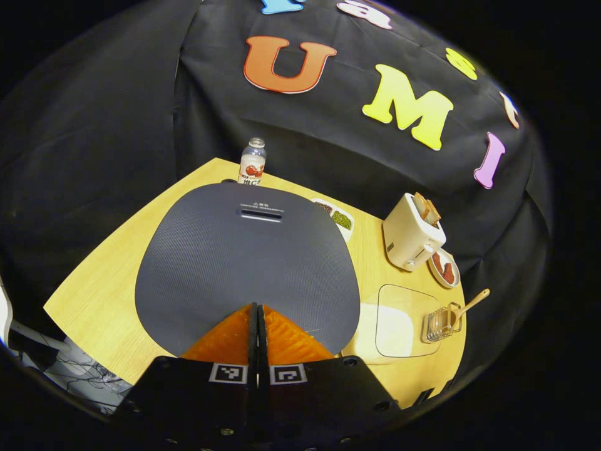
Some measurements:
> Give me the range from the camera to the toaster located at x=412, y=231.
Approximately 18.0 in.
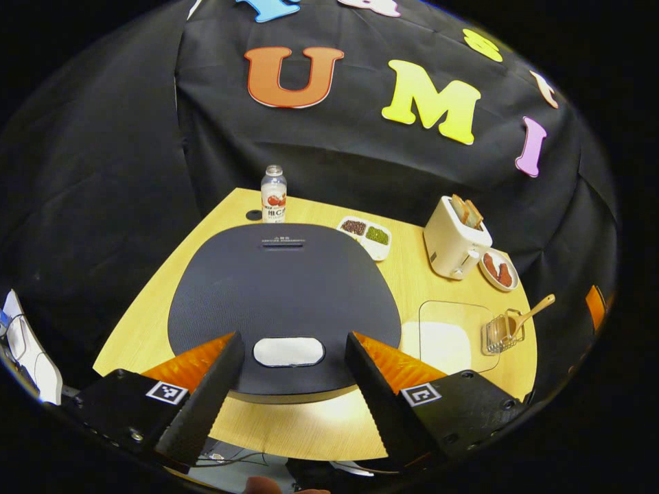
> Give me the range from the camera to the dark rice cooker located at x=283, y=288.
Approximately 7.3 in.
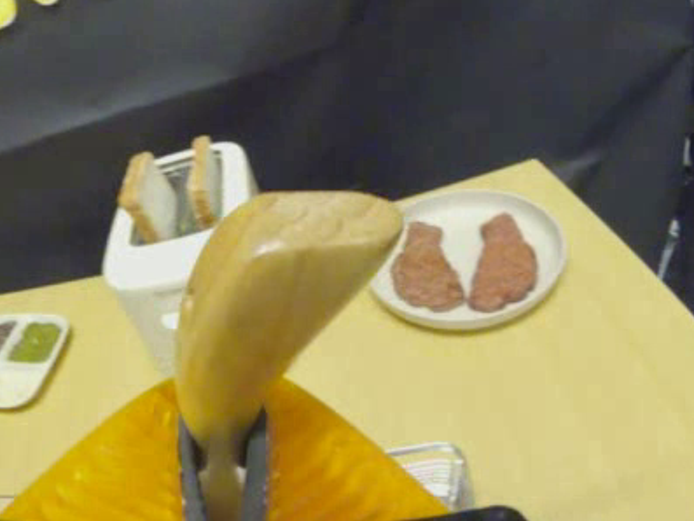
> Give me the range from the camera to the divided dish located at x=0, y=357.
Approximately 21.2 in.
